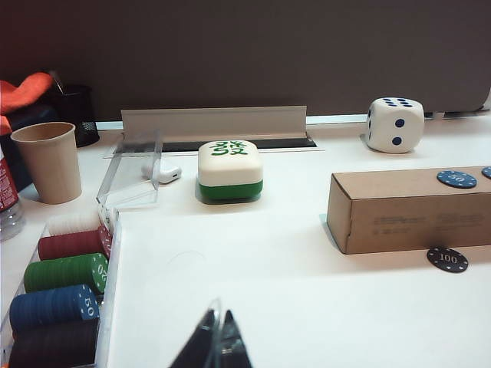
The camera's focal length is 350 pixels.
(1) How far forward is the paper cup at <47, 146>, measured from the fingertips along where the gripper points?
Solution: 33.7 cm forward.
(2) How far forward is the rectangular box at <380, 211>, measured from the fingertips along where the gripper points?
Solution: 23.5 cm forward.
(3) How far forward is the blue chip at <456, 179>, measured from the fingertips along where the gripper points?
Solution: 27.0 cm forward.
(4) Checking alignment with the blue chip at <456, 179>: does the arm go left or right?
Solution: Right, no doubt.
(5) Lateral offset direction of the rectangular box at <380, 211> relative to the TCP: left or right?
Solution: For the rectangular box at <380, 211>, it's right.
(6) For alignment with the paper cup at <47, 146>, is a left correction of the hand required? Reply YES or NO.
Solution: YES.
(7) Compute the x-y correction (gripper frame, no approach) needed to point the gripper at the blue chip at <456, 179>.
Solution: The gripper should go 22.6 cm right and 9.9 cm down.
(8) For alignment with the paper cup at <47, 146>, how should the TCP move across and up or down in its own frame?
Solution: To line the gripper up with the paper cup at <47, 146> in its own frame, it should move 24.9 cm left and 8.9 cm down.
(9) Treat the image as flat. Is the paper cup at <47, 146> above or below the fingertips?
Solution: In the image, the paper cup at <47, 146> is above the fingertips.
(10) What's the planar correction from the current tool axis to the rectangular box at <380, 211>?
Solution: Shift 13.8 cm right and 11.6 cm down.
